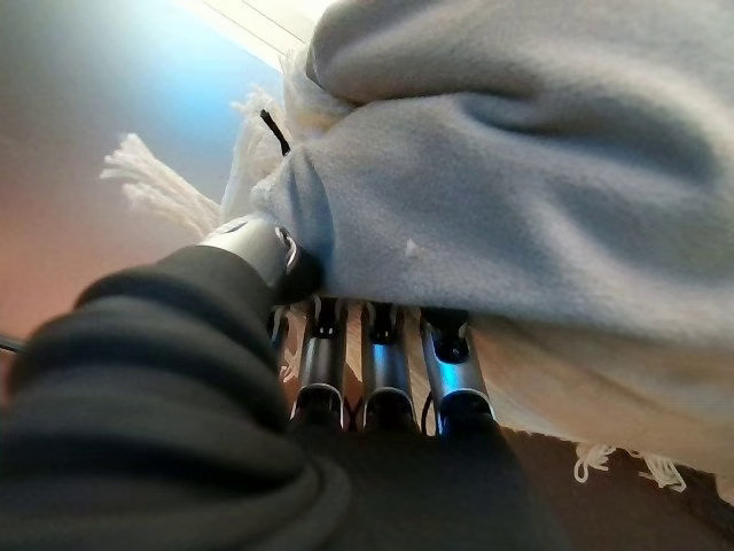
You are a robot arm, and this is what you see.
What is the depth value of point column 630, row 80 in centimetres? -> 6.9
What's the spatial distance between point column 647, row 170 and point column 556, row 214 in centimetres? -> 2.0
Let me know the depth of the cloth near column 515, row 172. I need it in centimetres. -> 7.9
